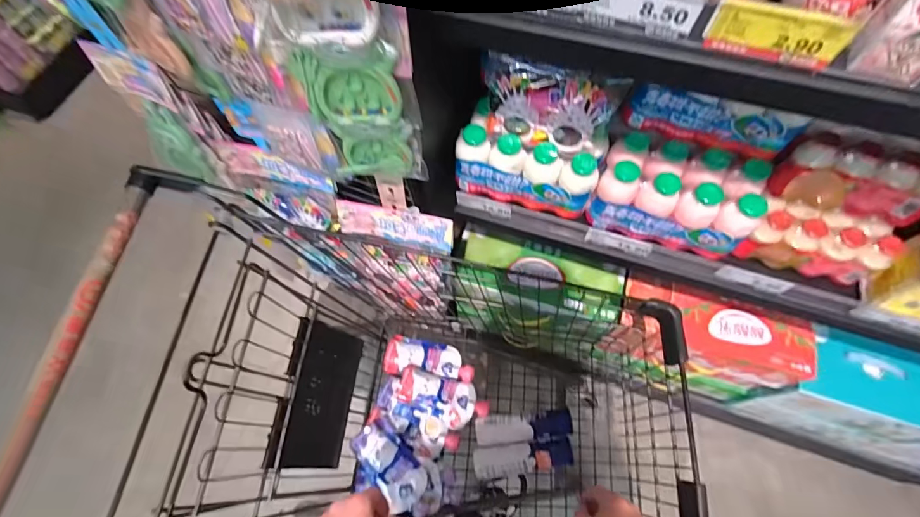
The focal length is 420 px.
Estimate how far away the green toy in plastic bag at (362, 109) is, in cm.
42.1
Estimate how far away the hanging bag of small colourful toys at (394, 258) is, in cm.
74.5
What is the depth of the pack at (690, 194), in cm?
59.7
